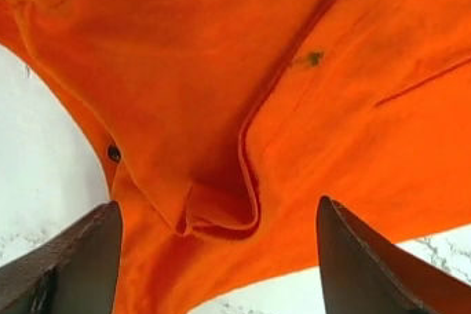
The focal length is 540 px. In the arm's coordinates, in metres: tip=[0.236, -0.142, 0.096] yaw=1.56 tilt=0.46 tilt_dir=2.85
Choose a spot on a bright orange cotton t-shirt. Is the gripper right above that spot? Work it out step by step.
Bright orange cotton t-shirt: pixel (387, 14)
Spot straight below the gripper: (195, 122)
Gap right in the picture ~ 0.075 m
Gap up in the picture ~ 0.039 m
Picture right, in the arm's axes = (cos(yaw), sin(yaw)) = (cos(1.56), sin(1.56)) = (0.011, 1.000)
Picture up, in the arm's axes = (-sin(yaw), cos(yaw)) = (-1.000, 0.011)
Move = gap right * picture right + gap up * picture up = 0.075 * (0.011, 1.000) + 0.039 * (-1.000, 0.011) = (-0.038, 0.075) m
New position = tip + move = (0.236, -0.142) + (-0.038, 0.075) = (0.198, -0.067) m
Distance to move = sqrt((-0.038)**2 + 0.075**2) = 0.084 m
Lined up (within 0.02 m)? 0.084 >= 0.02, so no
